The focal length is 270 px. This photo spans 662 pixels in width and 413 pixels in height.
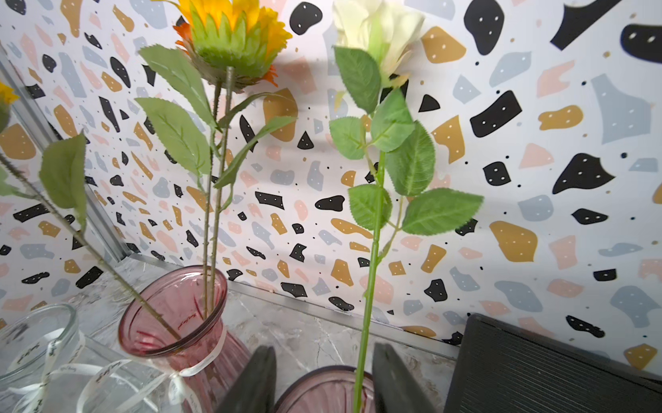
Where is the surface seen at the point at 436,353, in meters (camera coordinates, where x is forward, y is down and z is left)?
(0.423, 0.214, -0.164)

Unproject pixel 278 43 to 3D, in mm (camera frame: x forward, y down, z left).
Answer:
(227, -130, 45)

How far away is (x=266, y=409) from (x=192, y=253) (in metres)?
0.61

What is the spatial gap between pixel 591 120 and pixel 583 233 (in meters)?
0.11

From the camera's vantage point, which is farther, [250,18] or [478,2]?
[478,2]

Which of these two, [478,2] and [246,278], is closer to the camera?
[478,2]

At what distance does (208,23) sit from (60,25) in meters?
0.43

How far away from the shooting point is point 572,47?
22.4 centimetres

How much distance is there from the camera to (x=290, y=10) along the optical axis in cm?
29.0

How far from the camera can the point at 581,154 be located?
256 mm

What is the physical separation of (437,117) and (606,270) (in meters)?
0.24

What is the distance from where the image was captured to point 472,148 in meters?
0.29

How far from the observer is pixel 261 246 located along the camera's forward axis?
512 millimetres

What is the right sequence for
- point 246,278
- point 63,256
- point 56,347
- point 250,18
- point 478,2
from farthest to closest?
1. point 63,256
2. point 246,278
3. point 56,347
4. point 478,2
5. point 250,18

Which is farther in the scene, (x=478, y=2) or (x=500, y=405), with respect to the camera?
(x=500, y=405)

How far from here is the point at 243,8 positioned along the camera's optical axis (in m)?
0.19

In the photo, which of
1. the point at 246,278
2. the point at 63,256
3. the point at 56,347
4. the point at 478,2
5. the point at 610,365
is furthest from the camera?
the point at 63,256

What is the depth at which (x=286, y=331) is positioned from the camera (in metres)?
0.47

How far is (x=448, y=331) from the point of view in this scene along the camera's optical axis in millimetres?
435

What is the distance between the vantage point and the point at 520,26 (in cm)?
22.9

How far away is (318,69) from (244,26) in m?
0.13

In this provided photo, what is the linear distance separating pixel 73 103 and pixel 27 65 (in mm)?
103

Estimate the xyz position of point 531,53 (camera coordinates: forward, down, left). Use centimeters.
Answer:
(23.5, -12.3, -17.3)
